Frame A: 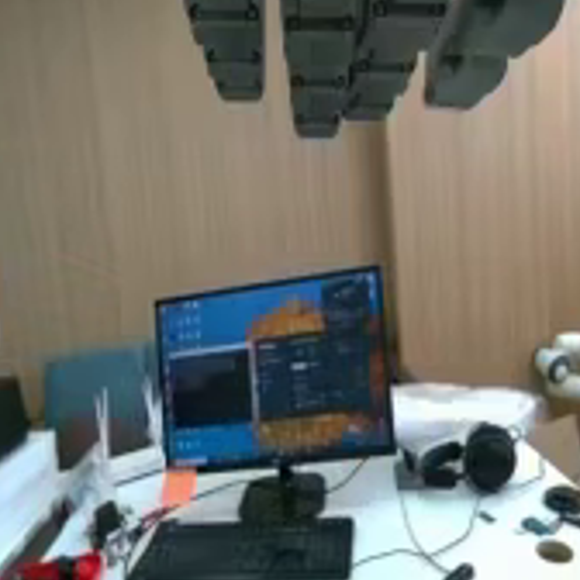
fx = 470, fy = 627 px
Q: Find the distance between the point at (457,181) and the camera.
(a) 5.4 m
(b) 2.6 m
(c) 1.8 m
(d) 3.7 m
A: b
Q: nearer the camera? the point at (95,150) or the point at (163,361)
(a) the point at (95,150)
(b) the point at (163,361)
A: b
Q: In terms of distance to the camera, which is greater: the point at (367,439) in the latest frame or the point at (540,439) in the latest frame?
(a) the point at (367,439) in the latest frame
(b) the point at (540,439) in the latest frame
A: b
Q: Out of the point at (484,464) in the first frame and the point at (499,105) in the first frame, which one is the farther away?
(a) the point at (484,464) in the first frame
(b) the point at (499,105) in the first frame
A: b
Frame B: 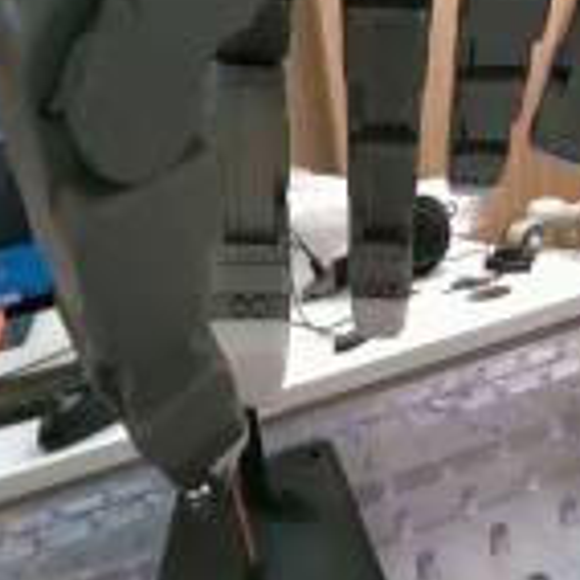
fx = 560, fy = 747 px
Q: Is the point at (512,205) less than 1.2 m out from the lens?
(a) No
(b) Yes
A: a
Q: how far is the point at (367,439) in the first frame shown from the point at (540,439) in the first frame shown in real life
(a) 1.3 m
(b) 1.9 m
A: a
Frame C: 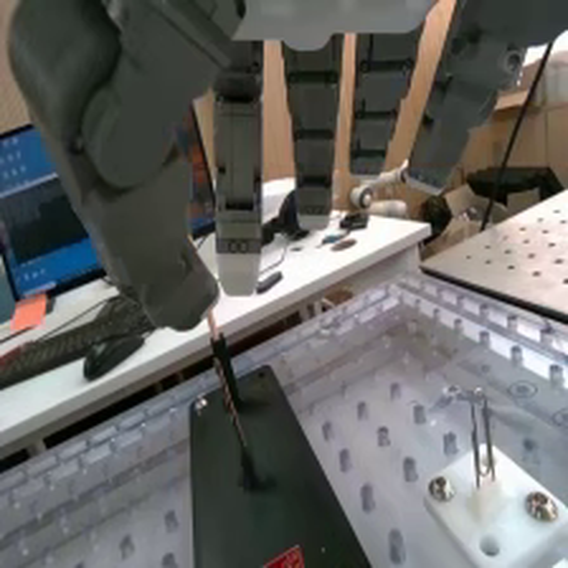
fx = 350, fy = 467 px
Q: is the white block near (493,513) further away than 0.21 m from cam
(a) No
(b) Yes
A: a
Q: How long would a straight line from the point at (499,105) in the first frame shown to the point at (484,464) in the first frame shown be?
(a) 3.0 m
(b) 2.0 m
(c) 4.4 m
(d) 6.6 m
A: b
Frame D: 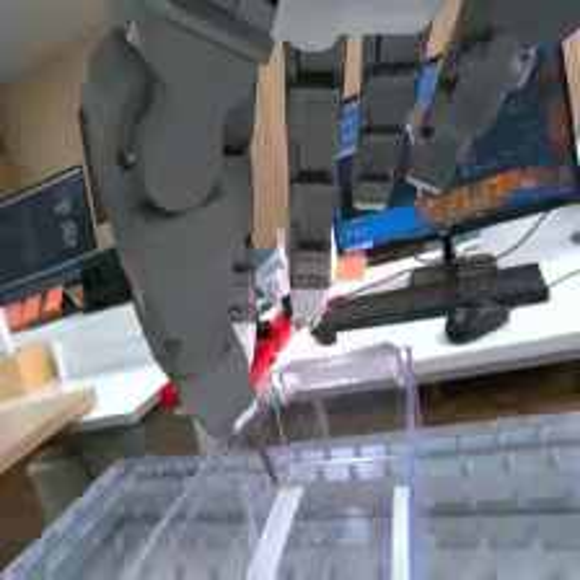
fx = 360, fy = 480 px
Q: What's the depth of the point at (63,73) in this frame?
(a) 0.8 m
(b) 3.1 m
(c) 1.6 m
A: b
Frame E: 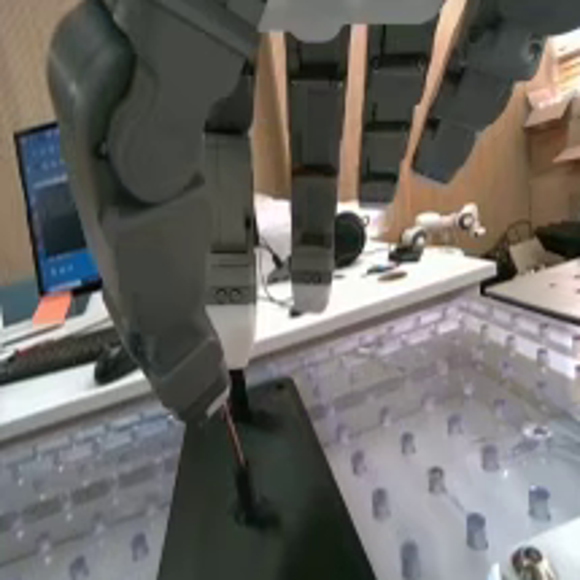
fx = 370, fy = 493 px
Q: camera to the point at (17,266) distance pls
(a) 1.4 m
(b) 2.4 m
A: b
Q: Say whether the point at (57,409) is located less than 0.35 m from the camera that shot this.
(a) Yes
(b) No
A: b
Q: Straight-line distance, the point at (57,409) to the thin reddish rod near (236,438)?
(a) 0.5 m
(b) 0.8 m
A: a
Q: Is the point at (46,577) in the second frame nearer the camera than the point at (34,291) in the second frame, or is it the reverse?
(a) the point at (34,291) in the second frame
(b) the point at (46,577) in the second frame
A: b
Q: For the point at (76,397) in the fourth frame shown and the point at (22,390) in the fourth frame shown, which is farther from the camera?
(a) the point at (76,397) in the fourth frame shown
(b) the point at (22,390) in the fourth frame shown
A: b
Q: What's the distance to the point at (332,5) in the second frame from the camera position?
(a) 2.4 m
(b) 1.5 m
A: a
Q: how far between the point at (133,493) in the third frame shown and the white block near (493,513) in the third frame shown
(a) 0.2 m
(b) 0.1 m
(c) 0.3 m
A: a
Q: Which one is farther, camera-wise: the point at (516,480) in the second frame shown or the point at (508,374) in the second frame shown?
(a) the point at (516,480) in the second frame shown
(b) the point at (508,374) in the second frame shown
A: b
